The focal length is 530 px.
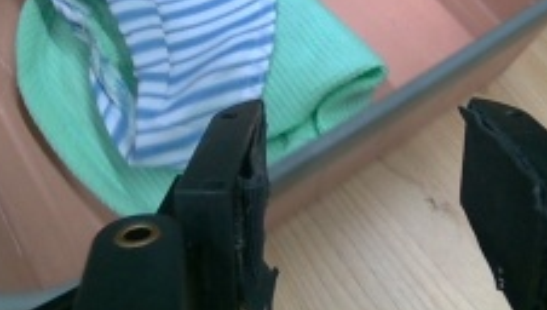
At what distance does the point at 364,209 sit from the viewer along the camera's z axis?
23.0 cm

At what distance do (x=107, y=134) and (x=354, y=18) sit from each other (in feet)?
0.44

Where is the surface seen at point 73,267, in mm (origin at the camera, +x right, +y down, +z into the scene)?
(-75, 42, 212)

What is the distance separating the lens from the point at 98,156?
22.3cm

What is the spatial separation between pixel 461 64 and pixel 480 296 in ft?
0.36

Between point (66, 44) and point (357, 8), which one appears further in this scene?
point (357, 8)

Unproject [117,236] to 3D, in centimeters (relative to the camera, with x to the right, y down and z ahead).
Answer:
(-2.0, 1.0, 7.1)

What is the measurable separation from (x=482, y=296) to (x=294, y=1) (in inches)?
6.00

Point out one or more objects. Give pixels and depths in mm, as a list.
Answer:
- bare table (390, 296): 216 mm

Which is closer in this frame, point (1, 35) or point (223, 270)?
point (223, 270)

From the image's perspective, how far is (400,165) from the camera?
9.43 inches

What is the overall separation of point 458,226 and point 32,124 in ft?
0.62

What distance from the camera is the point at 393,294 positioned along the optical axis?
21.6cm

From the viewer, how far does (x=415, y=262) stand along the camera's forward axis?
0.728 feet

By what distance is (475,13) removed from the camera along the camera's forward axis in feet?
0.89

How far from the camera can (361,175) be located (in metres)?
0.24

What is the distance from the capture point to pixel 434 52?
0.852ft
